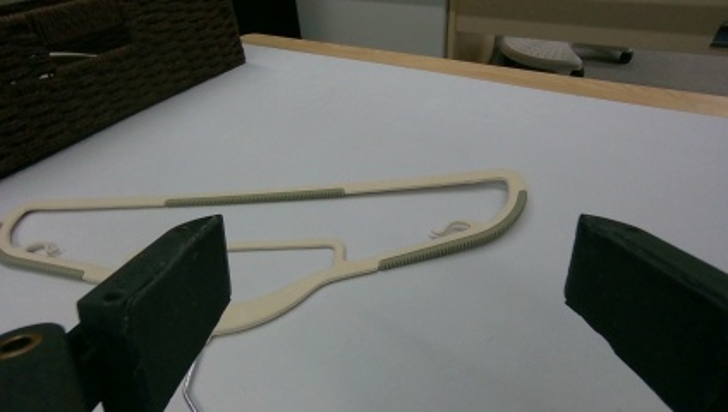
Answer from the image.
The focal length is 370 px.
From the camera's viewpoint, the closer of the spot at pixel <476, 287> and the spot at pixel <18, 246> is the spot at pixel <476, 287>.
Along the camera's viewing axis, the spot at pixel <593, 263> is 8cm out.
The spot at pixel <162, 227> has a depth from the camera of 28cm.
